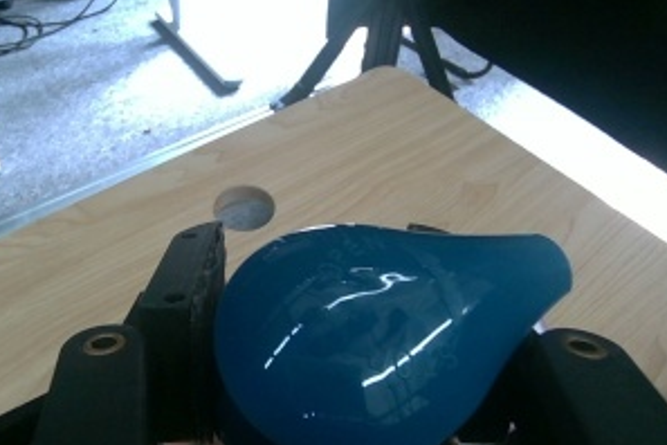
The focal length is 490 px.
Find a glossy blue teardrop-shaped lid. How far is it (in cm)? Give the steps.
Pixel: (376, 320)
Opposite edges: (216, 338), (508, 356)
Span in the image = sqrt((508 - 216)^2 + (356 - 338)^2) = 293 px
Physical span ≈ 4.6 cm
Distance = focal length * physical span / span in the image = 490 * 4.6 / 293 = 7.7 cm
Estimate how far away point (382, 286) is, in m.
0.077
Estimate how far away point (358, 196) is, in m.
0.403
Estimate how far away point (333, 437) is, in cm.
6.8
